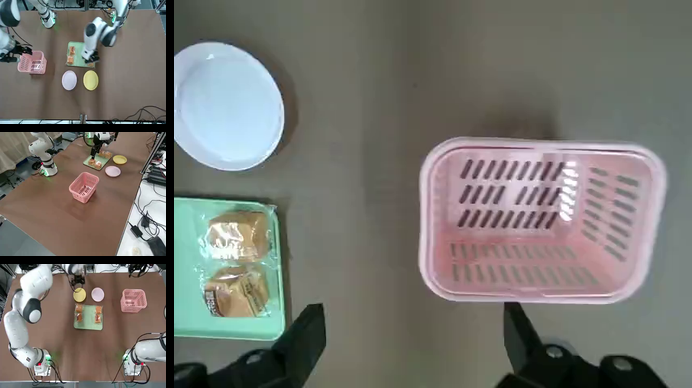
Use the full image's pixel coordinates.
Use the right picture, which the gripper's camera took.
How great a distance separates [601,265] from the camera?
0.438 meters

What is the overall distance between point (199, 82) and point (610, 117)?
2.053ft

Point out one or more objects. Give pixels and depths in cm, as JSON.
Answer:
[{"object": "basket", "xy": [542, 219], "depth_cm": 51.8}]

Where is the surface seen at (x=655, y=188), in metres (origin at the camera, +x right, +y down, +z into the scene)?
(0.254, -0.008, 0.355)

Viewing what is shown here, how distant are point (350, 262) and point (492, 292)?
26.8 cm

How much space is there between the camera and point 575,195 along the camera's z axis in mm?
506

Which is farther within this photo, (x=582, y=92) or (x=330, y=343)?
(x=330, y=343)

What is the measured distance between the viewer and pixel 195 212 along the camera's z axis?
52.8cm

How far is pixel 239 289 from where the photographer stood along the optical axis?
510 millimetres

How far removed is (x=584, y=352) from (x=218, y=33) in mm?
810

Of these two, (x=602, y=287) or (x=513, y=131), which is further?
(x=513, y=131)

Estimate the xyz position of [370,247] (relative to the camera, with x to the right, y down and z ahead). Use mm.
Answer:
(-109, 89, 538)

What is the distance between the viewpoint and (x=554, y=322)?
1.860 ft

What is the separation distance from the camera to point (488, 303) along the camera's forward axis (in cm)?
56.0

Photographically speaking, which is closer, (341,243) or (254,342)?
(341,243)

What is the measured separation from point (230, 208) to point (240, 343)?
27.0cm

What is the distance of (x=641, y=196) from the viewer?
0.375 m

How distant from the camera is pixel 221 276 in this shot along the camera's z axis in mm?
532
